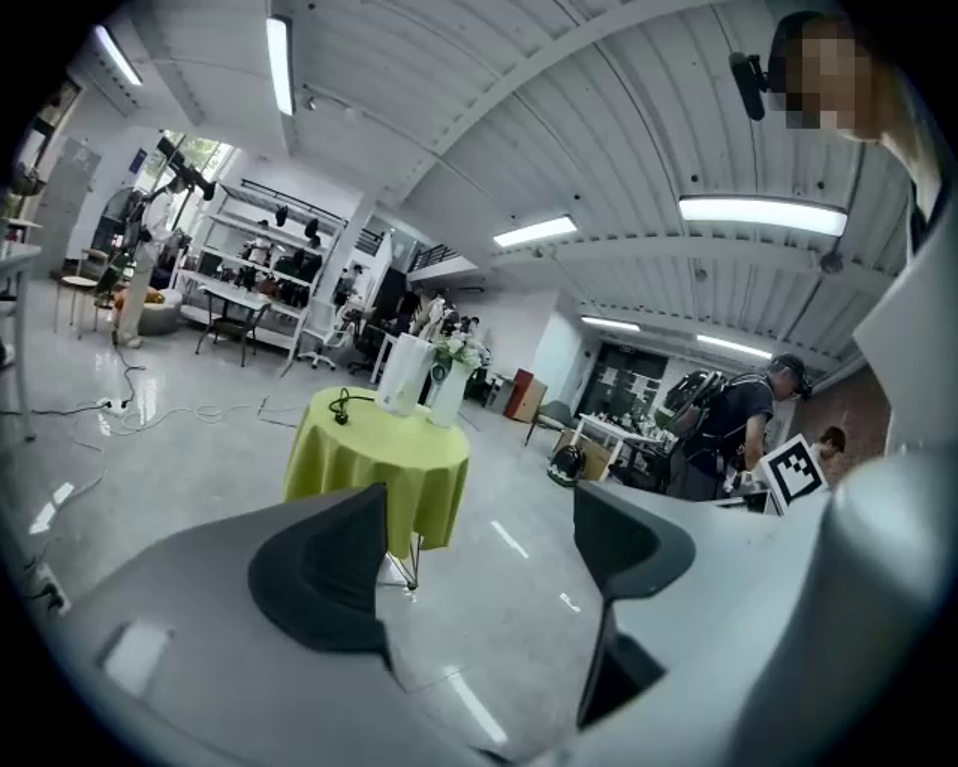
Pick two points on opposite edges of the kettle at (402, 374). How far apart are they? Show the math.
Physical span ≈ 13.3 cm
Edge pixels: (385, 367), (423, 382)
Span in pixels = sqrt((423 - 385)^2 + (382 - 367)^2) = 41 px
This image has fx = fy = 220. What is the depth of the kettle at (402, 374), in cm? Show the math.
Depth = focal length * physical span / span in pixels = 220 * 13.3 / 41 = 71.4 cm
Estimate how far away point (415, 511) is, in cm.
47.1
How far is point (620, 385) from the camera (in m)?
4.81
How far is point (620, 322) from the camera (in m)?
3.43
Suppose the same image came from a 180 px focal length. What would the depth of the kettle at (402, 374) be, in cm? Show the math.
Depth = focal length * physical span / span in pixels = 180 * 13.3 / 41 = 58.4 cm
